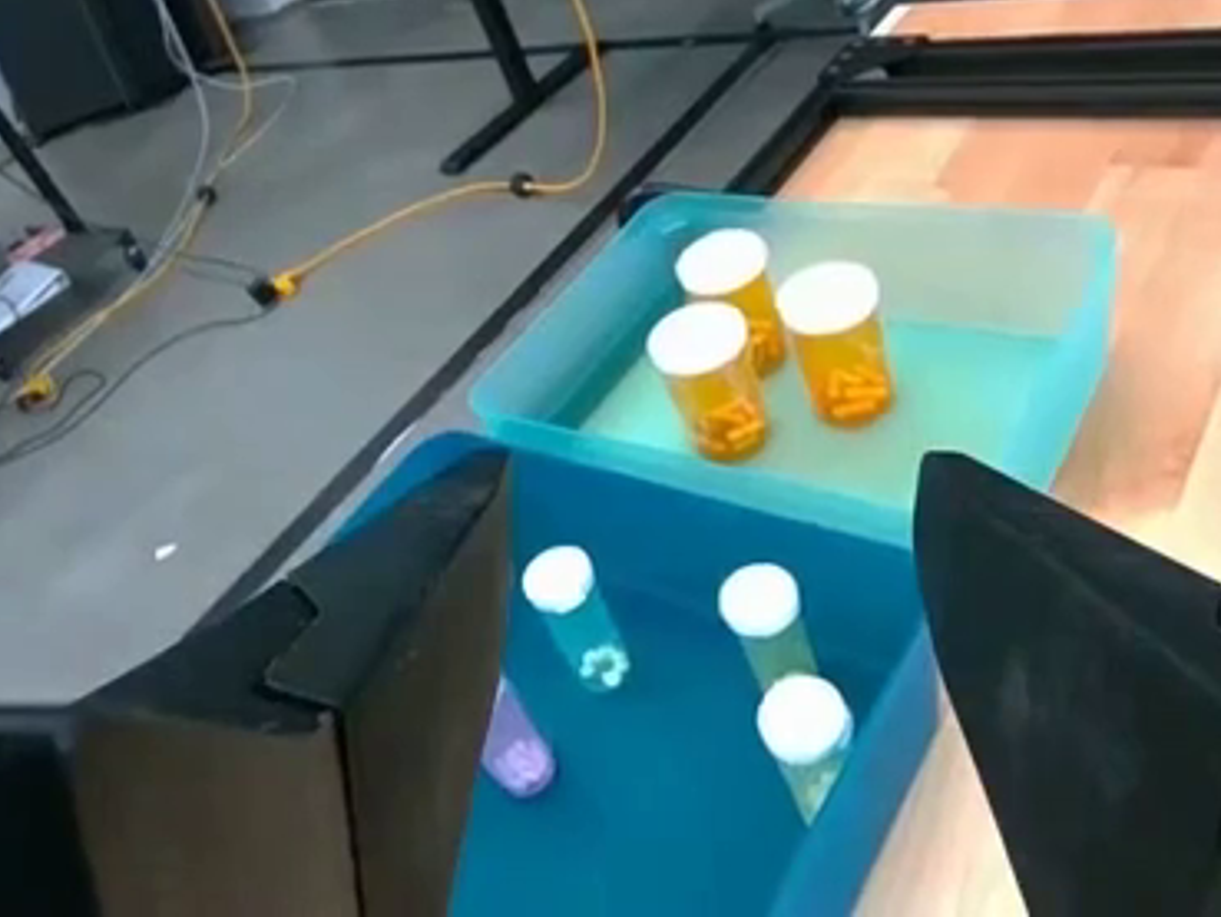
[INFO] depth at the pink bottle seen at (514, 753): 40 cm
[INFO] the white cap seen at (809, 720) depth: 33 cm
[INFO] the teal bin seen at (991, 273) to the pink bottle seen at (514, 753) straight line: 31 cm
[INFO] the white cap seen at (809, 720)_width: 3 cm
